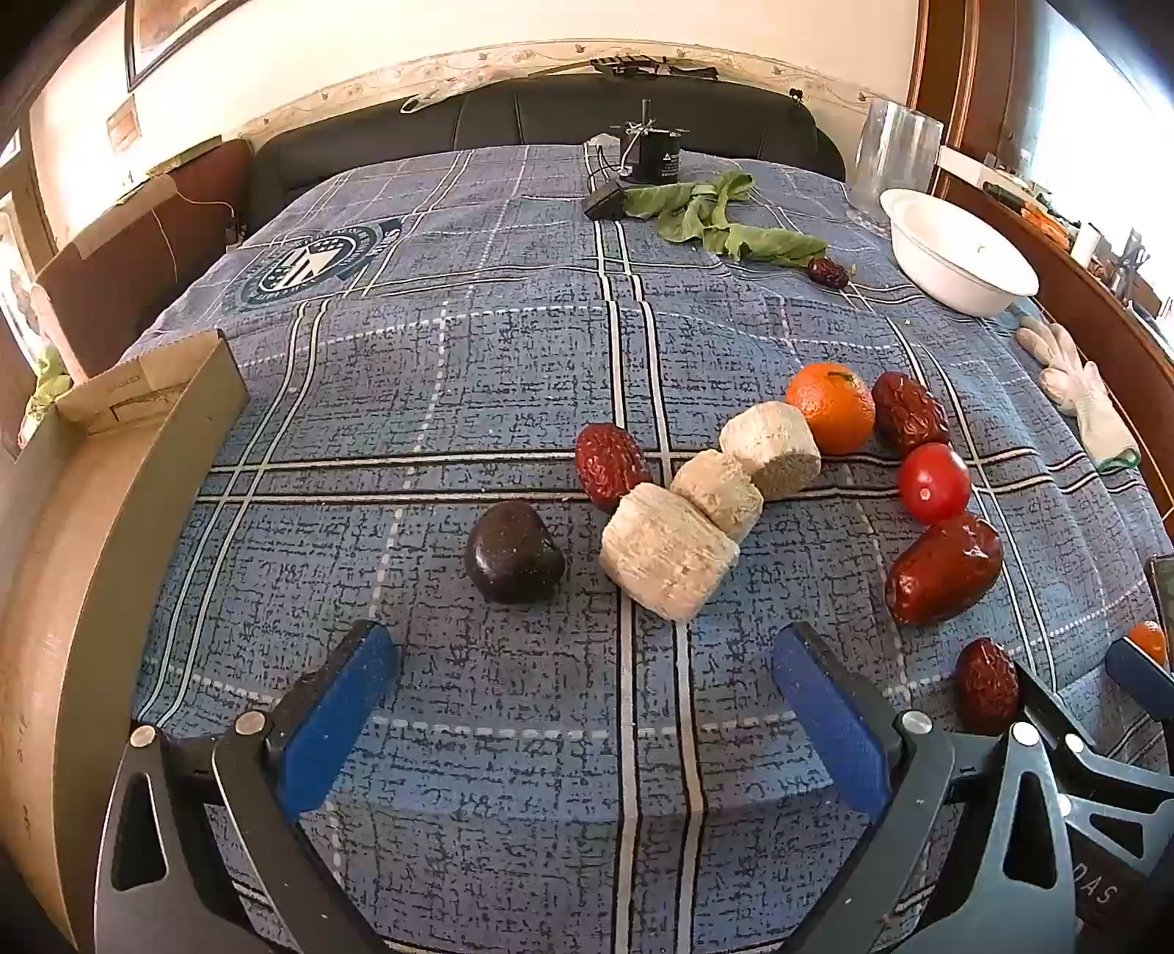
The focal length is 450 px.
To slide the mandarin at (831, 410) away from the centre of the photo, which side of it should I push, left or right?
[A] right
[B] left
B
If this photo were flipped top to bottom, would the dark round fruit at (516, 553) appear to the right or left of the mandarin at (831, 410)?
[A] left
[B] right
A
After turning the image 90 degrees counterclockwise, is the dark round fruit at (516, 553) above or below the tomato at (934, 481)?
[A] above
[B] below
B
